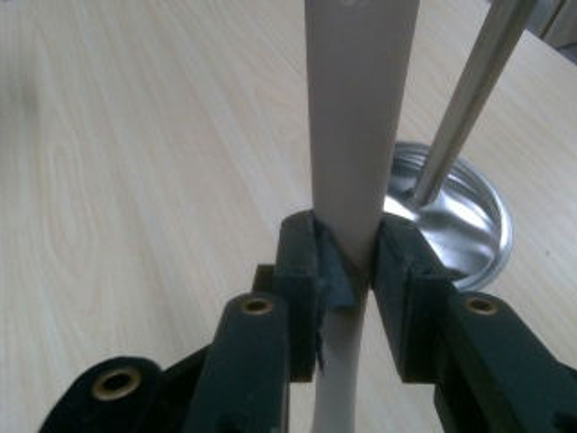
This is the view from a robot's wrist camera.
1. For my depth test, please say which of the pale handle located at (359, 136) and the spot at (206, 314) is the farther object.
spot at (206, 314)
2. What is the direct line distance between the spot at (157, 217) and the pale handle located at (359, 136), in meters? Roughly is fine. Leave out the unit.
0.25
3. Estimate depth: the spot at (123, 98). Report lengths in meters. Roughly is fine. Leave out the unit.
0.36
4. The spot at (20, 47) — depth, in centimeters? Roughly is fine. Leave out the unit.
40
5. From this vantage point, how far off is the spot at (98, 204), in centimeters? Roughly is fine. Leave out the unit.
30
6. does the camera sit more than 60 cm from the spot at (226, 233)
no
